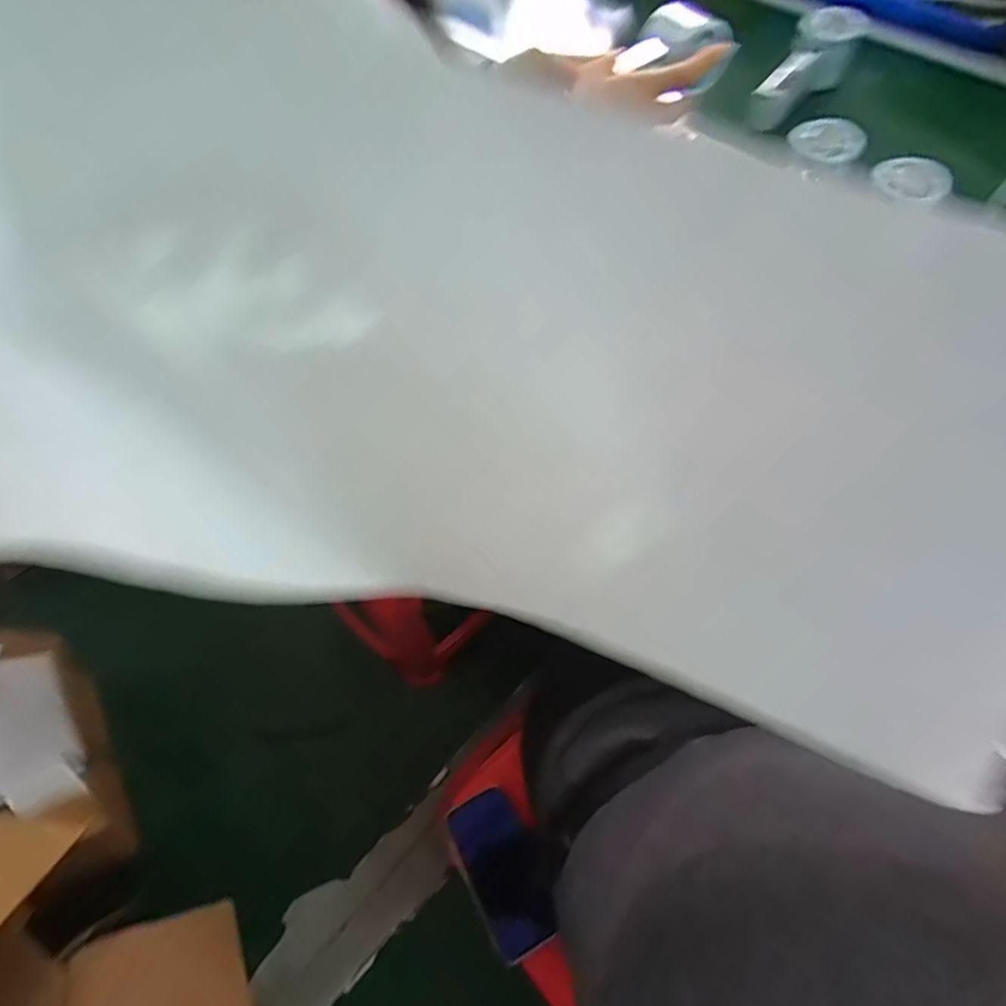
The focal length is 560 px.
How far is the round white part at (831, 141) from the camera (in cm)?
53.6
